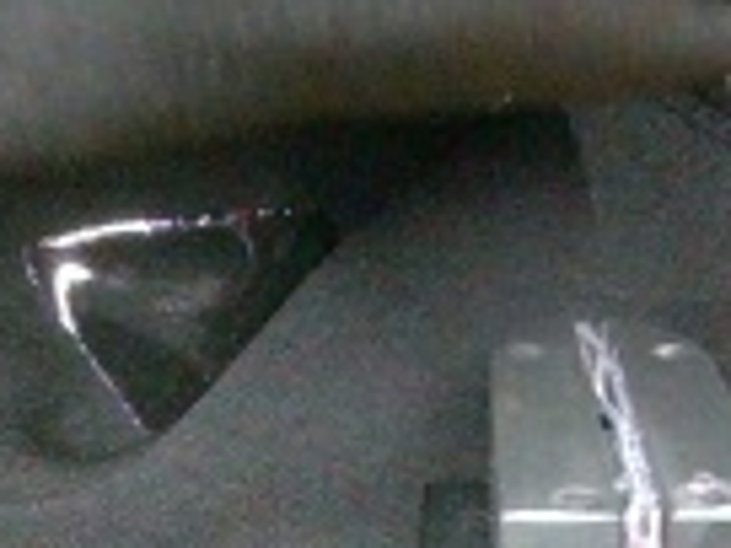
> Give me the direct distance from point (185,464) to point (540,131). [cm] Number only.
5.2
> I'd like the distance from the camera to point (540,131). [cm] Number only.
12.8
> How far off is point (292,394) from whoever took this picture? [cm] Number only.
10.9
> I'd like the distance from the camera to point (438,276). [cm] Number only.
11.5
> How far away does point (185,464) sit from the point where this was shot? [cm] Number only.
10.7
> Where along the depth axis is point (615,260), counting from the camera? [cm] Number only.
11.5
